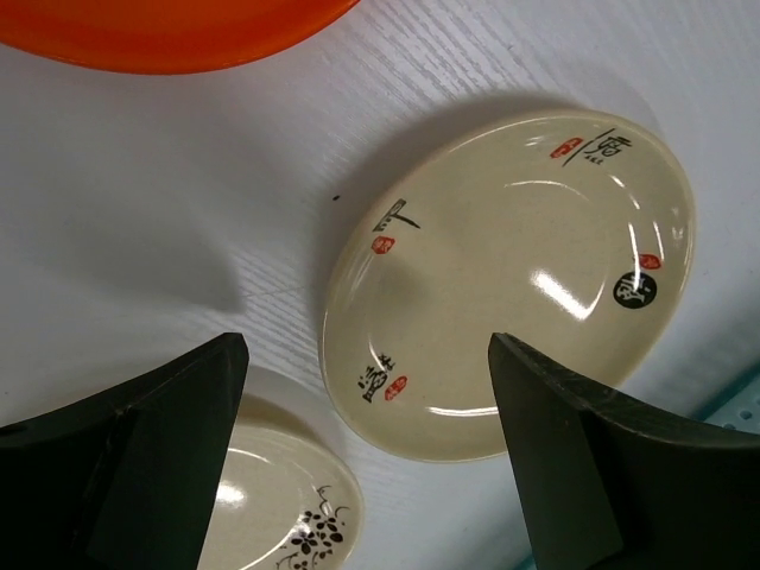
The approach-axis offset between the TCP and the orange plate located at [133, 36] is 2.6 cm.
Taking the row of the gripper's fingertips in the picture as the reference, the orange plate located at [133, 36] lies above it.
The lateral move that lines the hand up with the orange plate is 4.9 cm left.
